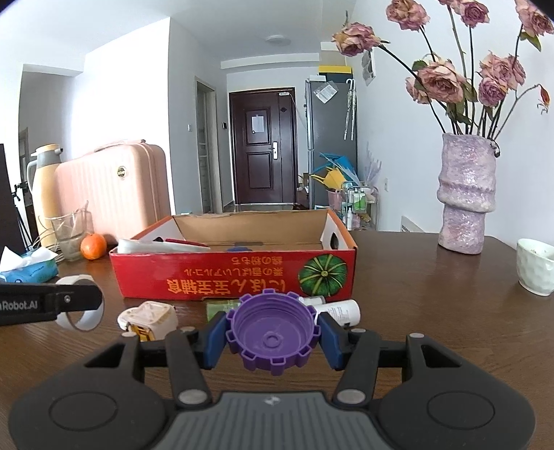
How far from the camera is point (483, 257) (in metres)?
0.440

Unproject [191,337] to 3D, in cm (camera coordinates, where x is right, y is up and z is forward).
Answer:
(-3.4, -4.4, 9.6)

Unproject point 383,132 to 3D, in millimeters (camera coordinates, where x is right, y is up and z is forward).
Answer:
(779, 696, 1798)

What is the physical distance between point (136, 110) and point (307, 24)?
2344 millimetres

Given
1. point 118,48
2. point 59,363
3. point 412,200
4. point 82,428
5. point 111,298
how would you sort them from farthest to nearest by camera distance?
point 118,48, point 412,200, point 111,298, point 59,363, point 82,428

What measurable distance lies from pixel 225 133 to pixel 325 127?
2161 mm

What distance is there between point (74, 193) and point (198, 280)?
0.481m

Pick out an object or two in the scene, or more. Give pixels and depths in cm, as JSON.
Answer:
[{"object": "purple notched cap", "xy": [271, 333], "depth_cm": 13.6}, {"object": "cream cube-shaped plug", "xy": [149, 316], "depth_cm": 24.5}]

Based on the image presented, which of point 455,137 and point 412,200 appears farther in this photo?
point 412,200

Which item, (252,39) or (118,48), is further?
(252,39)

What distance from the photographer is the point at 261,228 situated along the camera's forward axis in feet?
1.762

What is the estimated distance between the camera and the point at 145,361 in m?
0.081

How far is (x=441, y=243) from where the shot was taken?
50.6cm

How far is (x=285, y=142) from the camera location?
4.620 m

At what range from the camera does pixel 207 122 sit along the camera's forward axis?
3.911m

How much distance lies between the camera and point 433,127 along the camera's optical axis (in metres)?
0.996

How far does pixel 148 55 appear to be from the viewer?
236.3cm

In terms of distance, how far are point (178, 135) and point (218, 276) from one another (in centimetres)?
295.0
